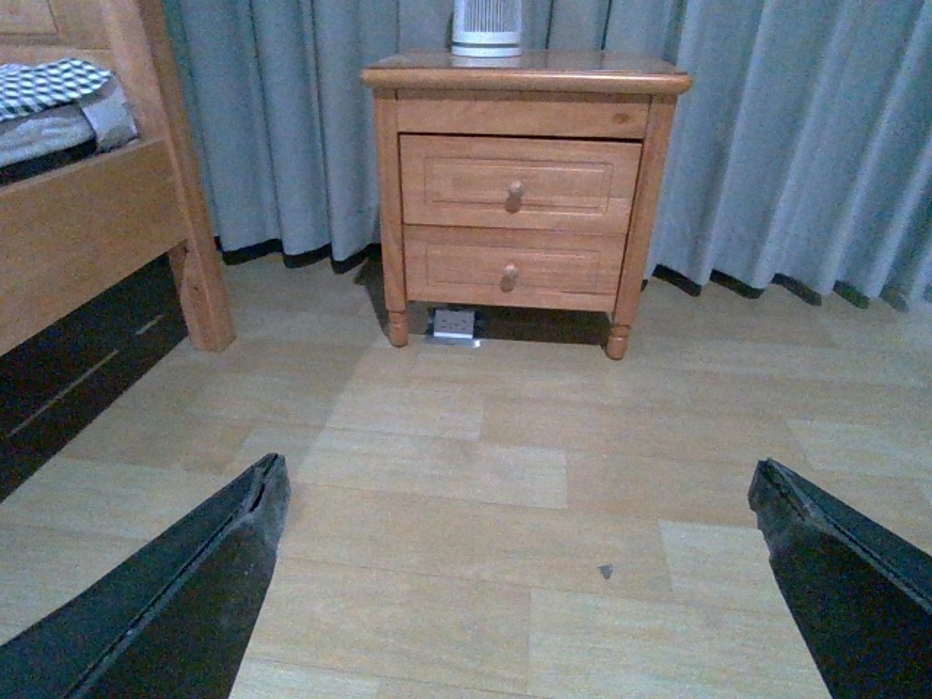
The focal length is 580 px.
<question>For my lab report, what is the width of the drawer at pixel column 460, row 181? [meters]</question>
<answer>I'd say 0.131 m.</answer>
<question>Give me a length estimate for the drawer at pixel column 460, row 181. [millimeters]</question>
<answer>Around 356 mm, longest side.</answer>
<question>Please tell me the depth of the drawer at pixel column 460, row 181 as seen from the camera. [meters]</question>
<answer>0.894 m or so.</answer>
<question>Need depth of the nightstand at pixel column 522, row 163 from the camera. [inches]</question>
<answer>The depth is 34.5 in.</answer>
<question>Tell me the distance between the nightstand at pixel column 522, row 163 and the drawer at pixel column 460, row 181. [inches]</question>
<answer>Close to 3.8 in.</answer>
